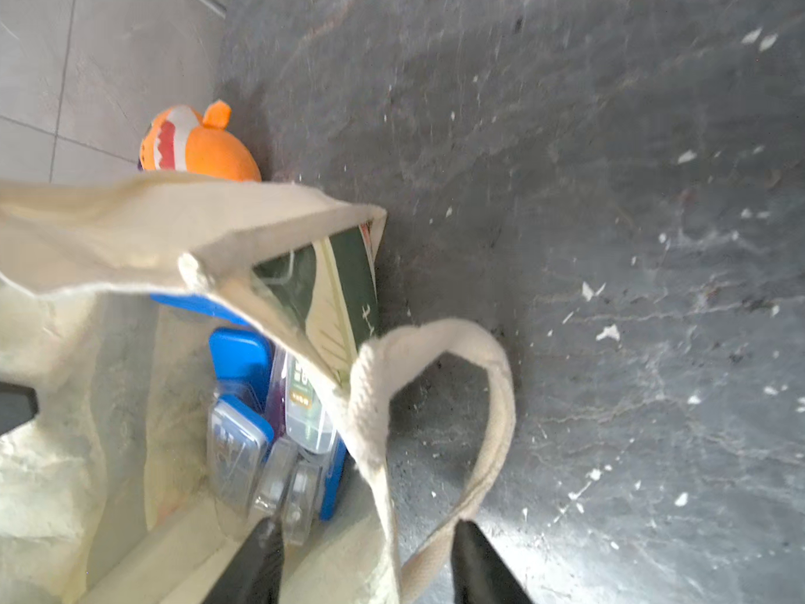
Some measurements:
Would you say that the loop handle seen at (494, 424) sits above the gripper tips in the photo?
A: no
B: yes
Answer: B: yes
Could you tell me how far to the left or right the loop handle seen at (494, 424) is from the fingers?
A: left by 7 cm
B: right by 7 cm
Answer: B: right by 7 cm
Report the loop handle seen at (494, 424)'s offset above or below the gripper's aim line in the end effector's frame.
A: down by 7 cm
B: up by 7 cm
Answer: A: down by 7 cm
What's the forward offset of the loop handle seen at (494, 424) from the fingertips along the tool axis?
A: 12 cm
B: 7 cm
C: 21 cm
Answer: A: 12 cm
